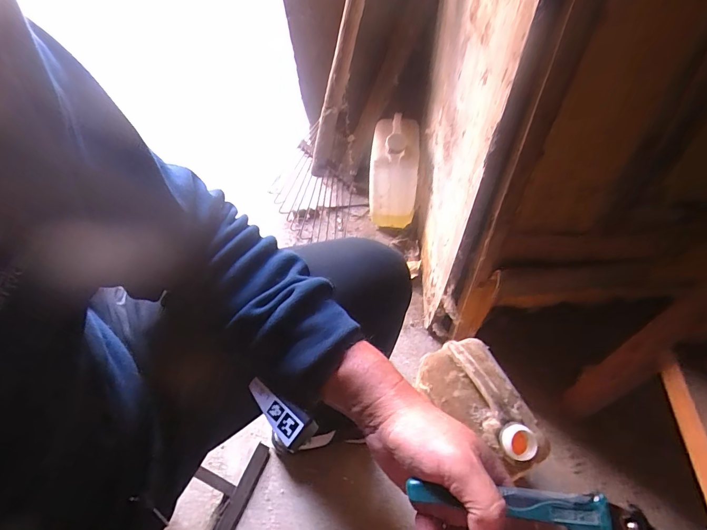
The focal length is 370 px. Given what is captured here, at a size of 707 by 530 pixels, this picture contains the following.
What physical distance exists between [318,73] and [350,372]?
87.1 centimetres

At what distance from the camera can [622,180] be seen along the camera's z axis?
447 millimetres

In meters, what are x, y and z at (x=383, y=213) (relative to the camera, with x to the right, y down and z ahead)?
(0.083, -0.142, 1.011)

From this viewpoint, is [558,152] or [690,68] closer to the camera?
[690,68]

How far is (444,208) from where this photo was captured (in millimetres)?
726

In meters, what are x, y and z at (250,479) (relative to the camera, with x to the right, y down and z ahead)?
(-0.187, 0.387, 0.668)

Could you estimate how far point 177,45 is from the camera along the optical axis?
119.8cm

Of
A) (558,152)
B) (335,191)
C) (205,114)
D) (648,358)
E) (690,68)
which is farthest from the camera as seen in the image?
(205,114)

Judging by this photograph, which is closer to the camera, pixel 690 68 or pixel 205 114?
pixel 690 68

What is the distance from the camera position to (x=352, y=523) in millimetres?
648

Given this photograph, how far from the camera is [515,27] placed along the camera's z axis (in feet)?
1.26

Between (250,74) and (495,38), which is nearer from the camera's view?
(495,38)

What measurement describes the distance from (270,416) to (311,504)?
1.564 feet

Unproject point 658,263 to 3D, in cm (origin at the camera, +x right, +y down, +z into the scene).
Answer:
(44.4, -0.2, 53.9)

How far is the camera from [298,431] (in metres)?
0.30

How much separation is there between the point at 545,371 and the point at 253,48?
1123 mm

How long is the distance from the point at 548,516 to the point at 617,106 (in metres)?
0.37

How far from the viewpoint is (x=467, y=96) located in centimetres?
56.0

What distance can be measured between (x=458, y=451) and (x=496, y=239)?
363 mm

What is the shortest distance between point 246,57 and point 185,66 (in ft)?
0.90

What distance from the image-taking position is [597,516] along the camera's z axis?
234 millimetres

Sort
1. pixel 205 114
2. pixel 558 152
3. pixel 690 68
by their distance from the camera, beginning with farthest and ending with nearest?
pixel 205 114
pixel 558 152
pixel 690 68

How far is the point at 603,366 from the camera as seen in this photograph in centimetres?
59.2
